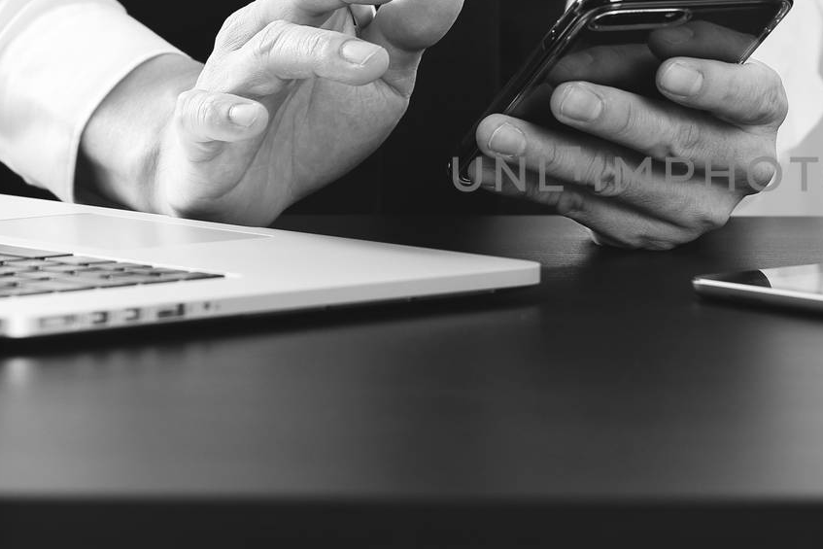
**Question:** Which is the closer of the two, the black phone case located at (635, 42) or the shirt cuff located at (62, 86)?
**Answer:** the black phone case

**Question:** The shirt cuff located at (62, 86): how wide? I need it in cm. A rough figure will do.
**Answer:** 6 cm

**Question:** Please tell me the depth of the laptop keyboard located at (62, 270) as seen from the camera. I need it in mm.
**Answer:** 910 mm

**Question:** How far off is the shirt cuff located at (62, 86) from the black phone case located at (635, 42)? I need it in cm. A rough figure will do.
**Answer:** 35 cm

